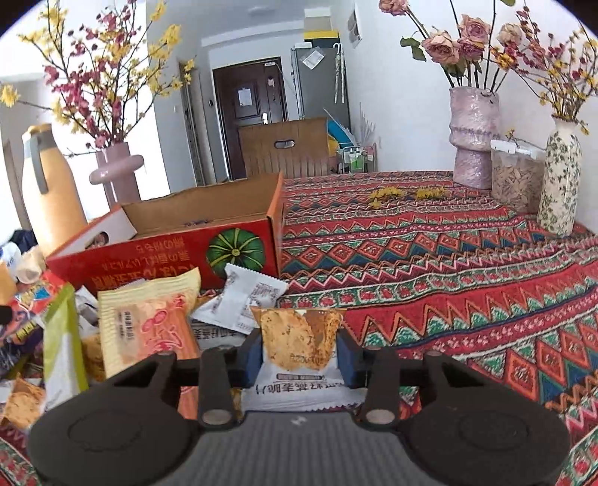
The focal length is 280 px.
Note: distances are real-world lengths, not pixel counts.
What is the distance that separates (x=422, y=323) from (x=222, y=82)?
5048 millimetres

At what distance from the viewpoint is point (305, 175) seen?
3.966 ft

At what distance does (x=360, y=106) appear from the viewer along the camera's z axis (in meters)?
2.127

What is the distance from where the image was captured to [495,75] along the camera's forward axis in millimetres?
378

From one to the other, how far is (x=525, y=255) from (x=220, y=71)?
5043 mm

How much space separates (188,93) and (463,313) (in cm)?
416.8

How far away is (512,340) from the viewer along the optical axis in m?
0.167

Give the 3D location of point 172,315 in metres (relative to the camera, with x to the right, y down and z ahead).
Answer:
(-0.093, 0.033, 0.186)

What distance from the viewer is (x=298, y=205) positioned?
503 mm

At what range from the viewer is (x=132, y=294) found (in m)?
0.205

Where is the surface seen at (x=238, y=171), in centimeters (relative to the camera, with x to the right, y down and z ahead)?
(-109.4, -174.5, 465.8)

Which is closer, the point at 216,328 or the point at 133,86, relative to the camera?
the point at 216,328

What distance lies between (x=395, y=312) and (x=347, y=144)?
7.367 feet

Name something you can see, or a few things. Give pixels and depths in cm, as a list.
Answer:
- small cracker packet (299,337): 13.1 cm
- lidded jar (516,176): 36.6 cm
- open red cardboard box (150,254): 25.6 cm

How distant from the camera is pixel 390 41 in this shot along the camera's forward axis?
3.562ft

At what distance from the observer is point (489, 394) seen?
0.055m

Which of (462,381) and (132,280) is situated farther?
(132,280)

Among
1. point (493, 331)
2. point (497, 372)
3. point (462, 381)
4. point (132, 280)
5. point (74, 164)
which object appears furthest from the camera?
point (74, 164)
